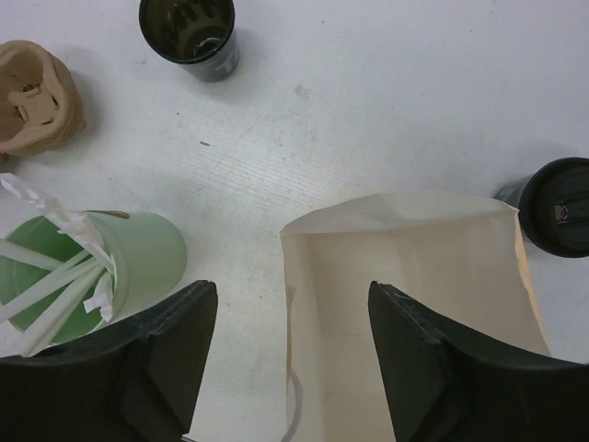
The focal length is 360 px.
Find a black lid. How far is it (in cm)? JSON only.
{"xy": [555, 198], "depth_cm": 31.0}
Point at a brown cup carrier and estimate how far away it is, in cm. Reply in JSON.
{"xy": [41, 112], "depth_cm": 41.1}
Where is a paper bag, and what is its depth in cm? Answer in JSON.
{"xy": [340, 253], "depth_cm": 41.3}
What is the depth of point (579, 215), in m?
0.31
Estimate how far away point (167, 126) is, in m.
0.43
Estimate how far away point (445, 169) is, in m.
0.42
